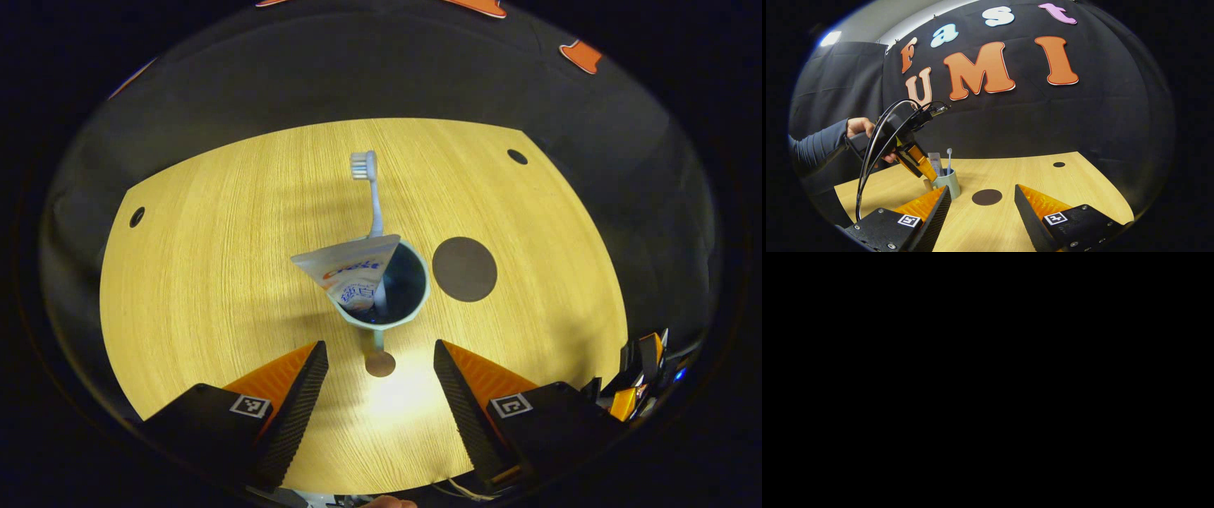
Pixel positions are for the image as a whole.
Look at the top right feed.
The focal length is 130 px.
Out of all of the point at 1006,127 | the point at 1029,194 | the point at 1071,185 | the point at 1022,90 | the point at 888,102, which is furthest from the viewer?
the point at 888,102

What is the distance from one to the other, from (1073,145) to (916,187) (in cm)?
74.9

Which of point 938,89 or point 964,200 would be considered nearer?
point 964,200

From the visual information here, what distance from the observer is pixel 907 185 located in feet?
1.346

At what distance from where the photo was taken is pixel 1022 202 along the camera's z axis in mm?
106

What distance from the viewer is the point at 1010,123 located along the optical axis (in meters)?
0.637

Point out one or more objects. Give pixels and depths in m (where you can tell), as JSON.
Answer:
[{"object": "coaster", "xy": [986, 197], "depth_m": 0.336}, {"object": "cup", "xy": [949, 184]}]

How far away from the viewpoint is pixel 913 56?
2.333ft

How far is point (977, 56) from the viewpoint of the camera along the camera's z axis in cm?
58.9

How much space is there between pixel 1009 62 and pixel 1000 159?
1.842 ft

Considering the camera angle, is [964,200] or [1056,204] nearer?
[1056,204]

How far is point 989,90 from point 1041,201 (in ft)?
1.949

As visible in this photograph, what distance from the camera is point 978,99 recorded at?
0.651 m

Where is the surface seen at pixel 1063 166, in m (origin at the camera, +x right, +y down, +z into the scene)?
(0.306, 0.185, 0.455)

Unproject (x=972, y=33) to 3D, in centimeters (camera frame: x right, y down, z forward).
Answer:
(-8.4, -60.3, 56.3)

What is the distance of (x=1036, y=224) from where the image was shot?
62 millimetres

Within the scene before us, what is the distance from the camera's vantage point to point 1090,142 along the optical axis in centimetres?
51.8

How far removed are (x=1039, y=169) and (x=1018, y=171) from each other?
3.59 inches
